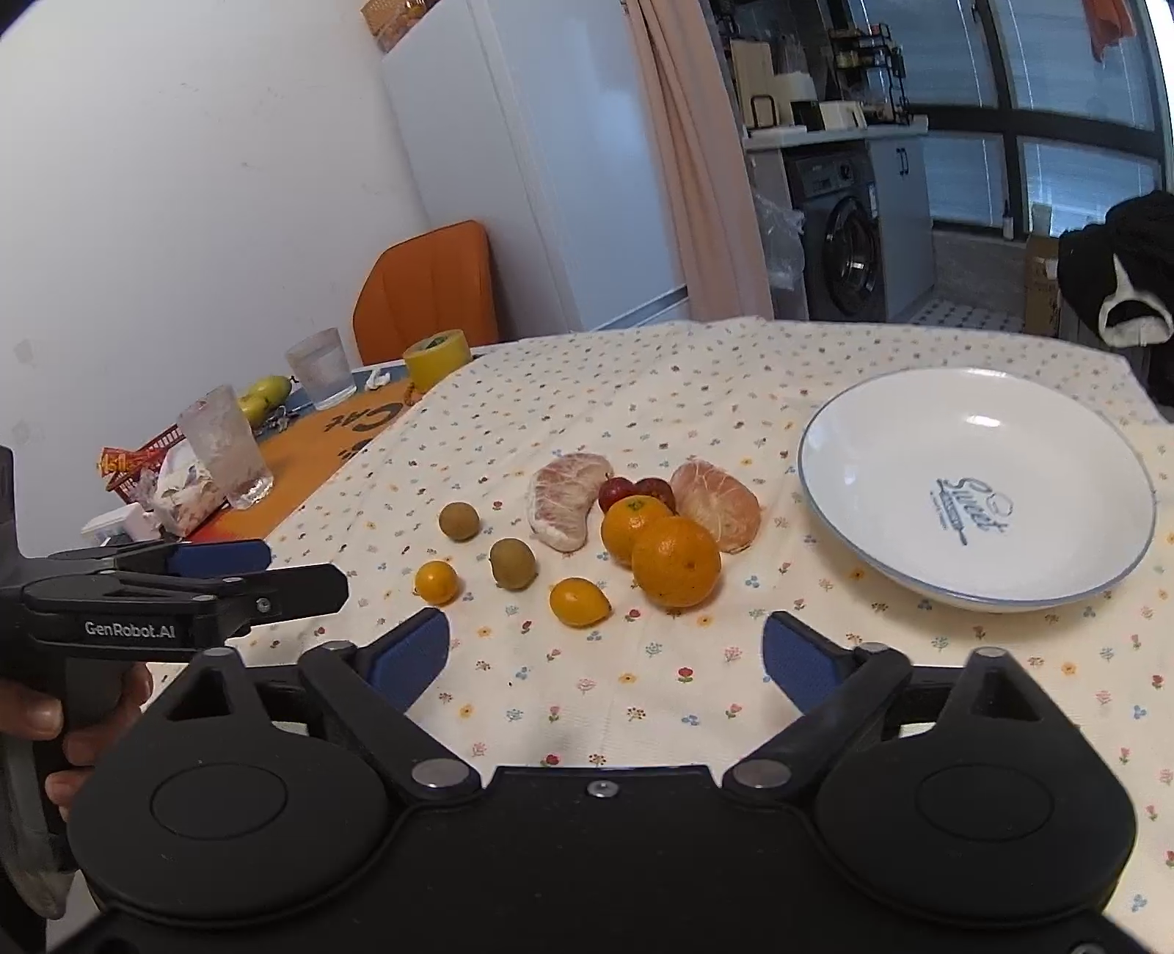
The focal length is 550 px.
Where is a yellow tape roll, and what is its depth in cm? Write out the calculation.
Position in the image: (438, 356)
Opposite edges: (409, 373), (468, 344)
Size in pixels = √((468 - 409)² + (373 - 344)²) = 66 px
True size ≈ 7.8 cm
Depth = focal length · true size / size in pixels = 550 · 7.8 / 66 = 65.0 cm
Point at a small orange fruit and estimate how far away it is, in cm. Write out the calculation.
Position in the image: (629, 514)
Opposite edges: (607, 550), (652, 496)
Size in pixels = √((652 - 607)² + (550 - 496)²) = 70 px
True size ≈ 3.6 cm
Depth = focal length · true size / size in pixels = 550 · 3.6 / 70 = 28.3 cm
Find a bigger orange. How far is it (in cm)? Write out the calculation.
Position in the image: (674, 558)
Opposite edges: (647, 528), (706, 597)
Size in pixels = √((706 - 647)² + (597 - 528)²) = 91 px
True size ≈ 4.2 cm
Depth = focal length · true size / size in pixels = 550 · 4.2 / 91 = 25.4 cm
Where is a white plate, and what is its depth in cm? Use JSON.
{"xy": [980, 488], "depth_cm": 25.7}
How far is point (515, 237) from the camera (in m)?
1.07
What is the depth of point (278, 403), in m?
0.80
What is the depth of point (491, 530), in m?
0.35
